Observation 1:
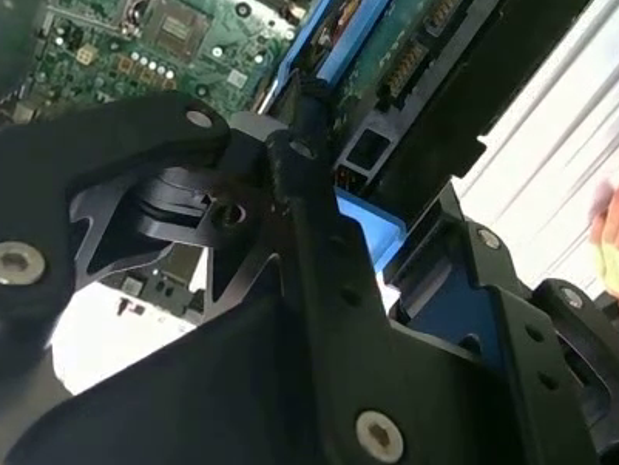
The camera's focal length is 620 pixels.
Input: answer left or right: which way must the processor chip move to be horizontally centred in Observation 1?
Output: right
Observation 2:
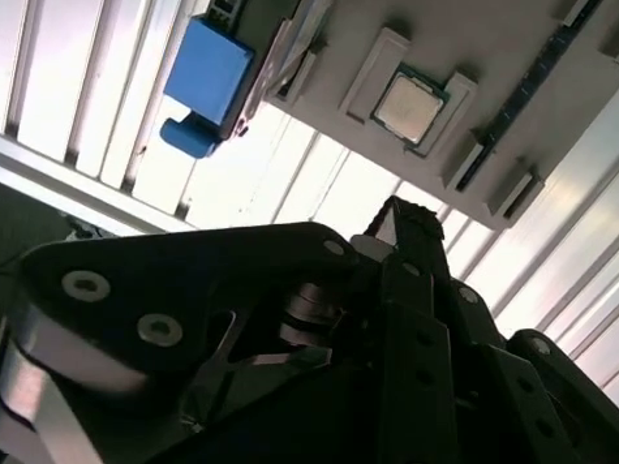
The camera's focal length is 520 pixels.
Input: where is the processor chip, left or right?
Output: right
